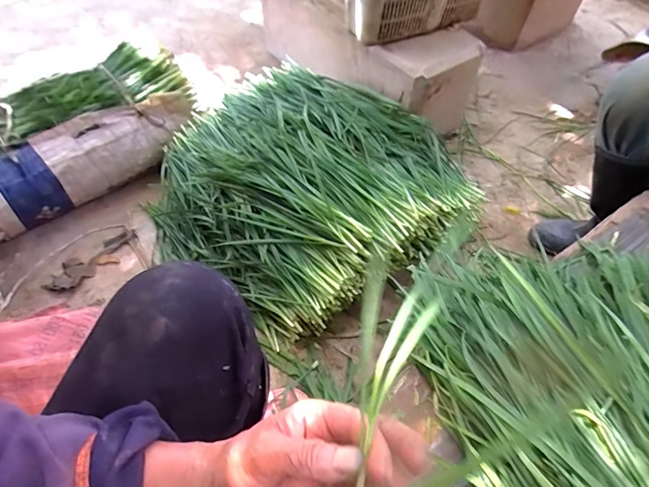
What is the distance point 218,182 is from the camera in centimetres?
88.8

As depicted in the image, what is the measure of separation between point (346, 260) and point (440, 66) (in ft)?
2.154

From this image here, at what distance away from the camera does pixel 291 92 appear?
3.680 feet

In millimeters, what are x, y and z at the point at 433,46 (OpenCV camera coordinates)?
(308, -556, 1118)

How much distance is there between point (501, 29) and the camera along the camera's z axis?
1.681 m

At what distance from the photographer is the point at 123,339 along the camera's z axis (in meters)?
0.331

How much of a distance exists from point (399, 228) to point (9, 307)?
0.875 meters

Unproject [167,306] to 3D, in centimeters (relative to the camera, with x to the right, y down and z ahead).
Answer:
(-13.3, 5.3, 33.5)

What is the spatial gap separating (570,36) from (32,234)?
2.229 meters

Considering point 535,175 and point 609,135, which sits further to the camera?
point 535,175

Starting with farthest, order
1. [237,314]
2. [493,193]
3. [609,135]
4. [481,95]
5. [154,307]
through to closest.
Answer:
[481,95]
[493,193]
[609,135]
[237,314]
[154,307]

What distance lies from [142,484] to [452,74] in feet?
3.818

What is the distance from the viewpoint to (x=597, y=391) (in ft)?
1.403

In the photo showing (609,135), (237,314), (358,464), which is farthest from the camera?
(609,135)

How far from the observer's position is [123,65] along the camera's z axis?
51.03 inches

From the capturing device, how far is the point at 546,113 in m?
1.455

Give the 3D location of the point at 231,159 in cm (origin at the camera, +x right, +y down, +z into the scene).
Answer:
(-22.1, -20.0, 94.1)

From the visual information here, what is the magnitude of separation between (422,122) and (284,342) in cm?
68.2

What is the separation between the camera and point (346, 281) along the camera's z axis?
781 millimetres

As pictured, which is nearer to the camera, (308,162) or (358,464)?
(358,464)

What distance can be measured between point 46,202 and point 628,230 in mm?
1247

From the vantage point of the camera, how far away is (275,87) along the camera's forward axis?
1147mm

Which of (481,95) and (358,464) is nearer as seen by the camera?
(358,464)
